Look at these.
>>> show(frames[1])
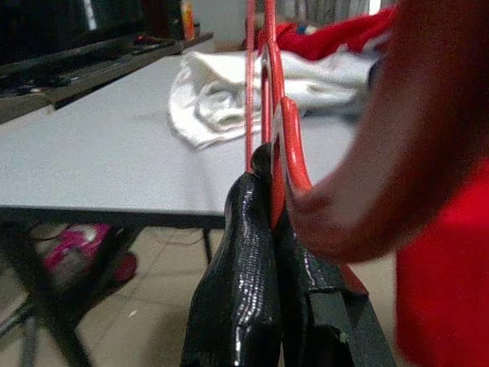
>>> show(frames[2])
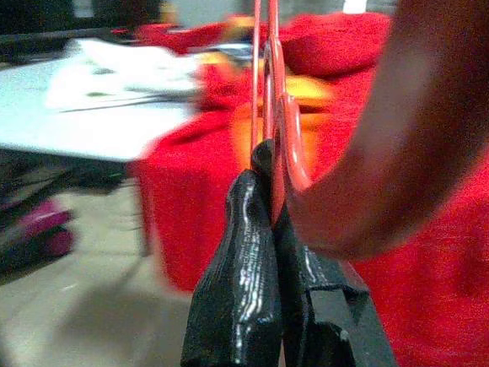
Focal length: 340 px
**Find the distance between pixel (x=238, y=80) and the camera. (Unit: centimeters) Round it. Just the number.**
33

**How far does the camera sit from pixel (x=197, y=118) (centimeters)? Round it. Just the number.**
30

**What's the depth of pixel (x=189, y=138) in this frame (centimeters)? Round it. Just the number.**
28

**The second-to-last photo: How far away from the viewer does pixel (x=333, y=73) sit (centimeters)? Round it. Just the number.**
37

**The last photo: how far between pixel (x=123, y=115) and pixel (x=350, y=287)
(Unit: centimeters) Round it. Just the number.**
38

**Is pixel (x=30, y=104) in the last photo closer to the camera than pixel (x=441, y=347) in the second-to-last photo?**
no

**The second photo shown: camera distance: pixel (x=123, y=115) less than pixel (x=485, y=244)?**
no

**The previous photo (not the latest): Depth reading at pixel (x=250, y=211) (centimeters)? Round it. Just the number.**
8

